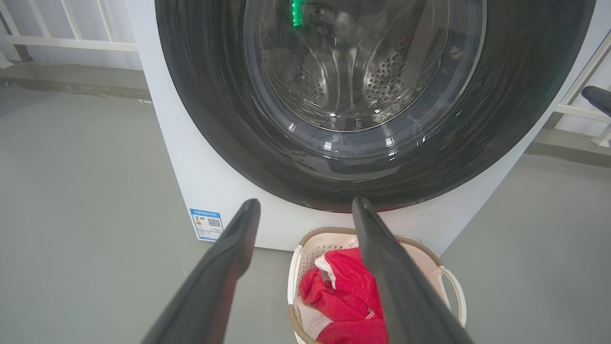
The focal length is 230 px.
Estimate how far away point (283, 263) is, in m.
0.614
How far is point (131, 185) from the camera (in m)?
0.778
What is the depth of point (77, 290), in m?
0.511
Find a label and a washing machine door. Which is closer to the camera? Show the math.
Label: at (206, 223), depth ~ 57.0 cm
Washing machine door: at (205, 96), depth ~ 33.0 cm
Compare the depths: 33.0 < 57.0
Closer: washing machine door
